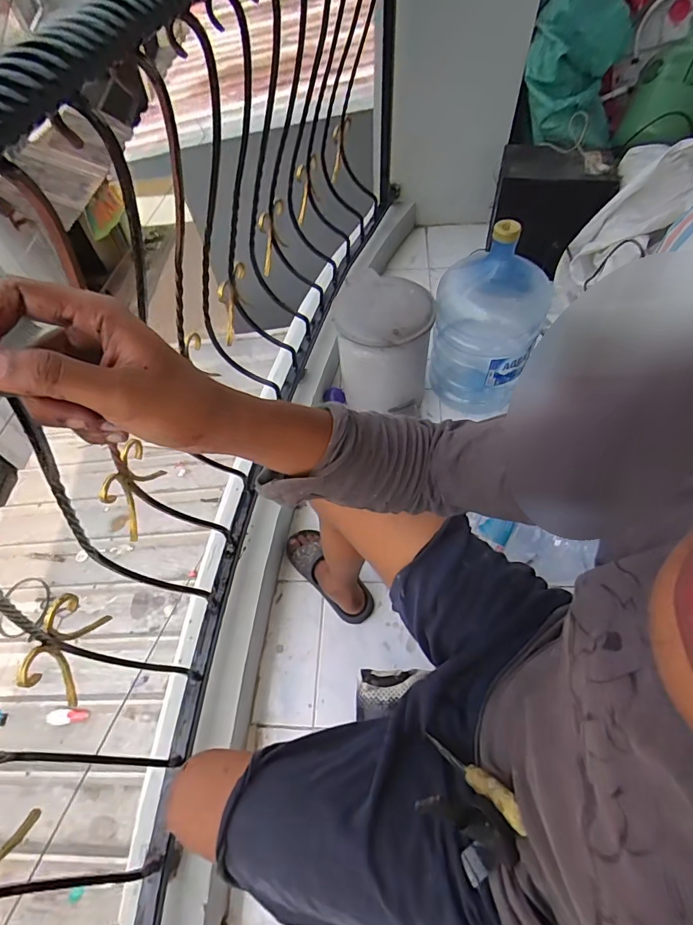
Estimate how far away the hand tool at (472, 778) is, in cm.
43.3
